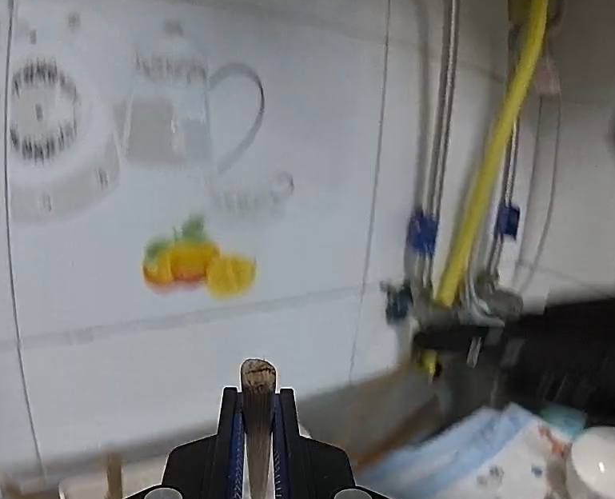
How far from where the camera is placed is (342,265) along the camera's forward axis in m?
0.477

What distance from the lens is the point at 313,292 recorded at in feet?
1.520

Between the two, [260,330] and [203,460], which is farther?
[260,330]

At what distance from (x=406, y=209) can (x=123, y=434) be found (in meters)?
0.354

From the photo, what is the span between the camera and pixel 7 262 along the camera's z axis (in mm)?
289

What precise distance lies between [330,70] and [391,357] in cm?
32.8

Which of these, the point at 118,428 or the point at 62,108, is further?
the point at 118,428

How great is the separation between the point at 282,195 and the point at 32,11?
9.73 inches

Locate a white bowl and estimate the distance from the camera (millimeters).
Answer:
(604, 475), 500 millimeters

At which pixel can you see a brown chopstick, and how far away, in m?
(257, 433), 0.115 m

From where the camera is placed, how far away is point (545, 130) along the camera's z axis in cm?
63.9

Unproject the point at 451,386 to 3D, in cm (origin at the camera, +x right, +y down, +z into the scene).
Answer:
(19.6, 18.1, 62.7)

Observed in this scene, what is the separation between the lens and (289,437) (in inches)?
3.79

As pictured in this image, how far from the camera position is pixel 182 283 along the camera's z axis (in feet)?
1.240

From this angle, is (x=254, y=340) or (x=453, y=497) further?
(x=453, y=497)

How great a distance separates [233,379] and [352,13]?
0.349 meters

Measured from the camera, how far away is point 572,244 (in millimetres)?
625

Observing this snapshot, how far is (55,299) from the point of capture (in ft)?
1.038

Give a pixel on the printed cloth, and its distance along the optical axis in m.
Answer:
[512,498], 0.495 m

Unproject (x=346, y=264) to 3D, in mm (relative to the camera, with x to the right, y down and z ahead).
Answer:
(38, 14, 480)
